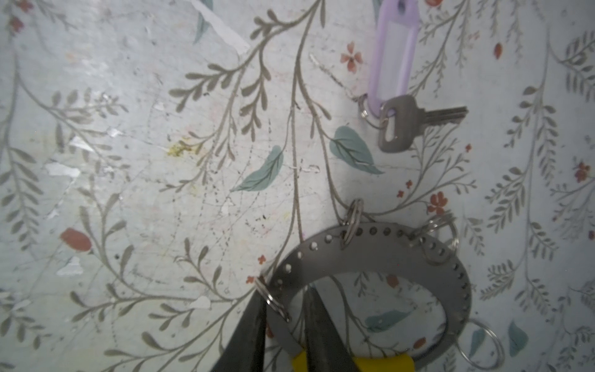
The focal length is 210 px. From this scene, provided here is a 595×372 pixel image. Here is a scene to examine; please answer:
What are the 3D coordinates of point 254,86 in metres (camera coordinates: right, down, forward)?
(-0.013, -0.037, 0.087)

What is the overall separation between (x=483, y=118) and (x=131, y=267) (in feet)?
0.62

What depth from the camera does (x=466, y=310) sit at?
0.440 feet

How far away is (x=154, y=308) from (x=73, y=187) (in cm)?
5.7

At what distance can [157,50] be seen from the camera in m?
0.08

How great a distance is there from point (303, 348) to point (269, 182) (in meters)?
0.09

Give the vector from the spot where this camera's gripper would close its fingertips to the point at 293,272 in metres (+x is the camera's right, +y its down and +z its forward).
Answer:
(0.004, -0.008, 0.008)

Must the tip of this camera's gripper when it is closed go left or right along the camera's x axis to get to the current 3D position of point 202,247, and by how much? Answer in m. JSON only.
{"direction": "left", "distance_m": 0.036}

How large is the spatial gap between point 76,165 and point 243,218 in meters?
0.07

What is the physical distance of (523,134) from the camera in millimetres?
121

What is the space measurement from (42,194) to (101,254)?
1.14 inches

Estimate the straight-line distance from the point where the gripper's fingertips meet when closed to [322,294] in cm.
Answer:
2.7

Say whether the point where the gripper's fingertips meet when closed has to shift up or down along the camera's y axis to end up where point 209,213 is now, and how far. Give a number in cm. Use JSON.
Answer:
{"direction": "up", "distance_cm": 3.7}

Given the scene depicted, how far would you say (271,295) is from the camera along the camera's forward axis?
0.340 ft

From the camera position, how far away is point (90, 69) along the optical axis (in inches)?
2.94

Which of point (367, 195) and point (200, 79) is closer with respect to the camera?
point (200, 79)

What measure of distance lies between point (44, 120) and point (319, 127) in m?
0.10

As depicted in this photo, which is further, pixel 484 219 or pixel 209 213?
pixel 484 219

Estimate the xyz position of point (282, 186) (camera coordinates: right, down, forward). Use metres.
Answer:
(-0.002, 0.002, 0.097)

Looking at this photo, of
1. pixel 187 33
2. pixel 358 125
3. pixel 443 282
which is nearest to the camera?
pixel 187 33

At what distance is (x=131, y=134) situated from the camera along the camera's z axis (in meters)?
0.08

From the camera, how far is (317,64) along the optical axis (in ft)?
0.30

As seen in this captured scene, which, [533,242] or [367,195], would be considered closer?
[367,195]

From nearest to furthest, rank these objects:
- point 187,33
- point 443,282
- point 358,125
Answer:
point 187,33 < point 358,125 < point 443,282

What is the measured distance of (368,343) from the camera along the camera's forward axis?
123 millimetres

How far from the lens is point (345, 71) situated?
0.307 feet

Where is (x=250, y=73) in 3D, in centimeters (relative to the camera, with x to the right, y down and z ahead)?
(-1.5, -4.1, 8.6)
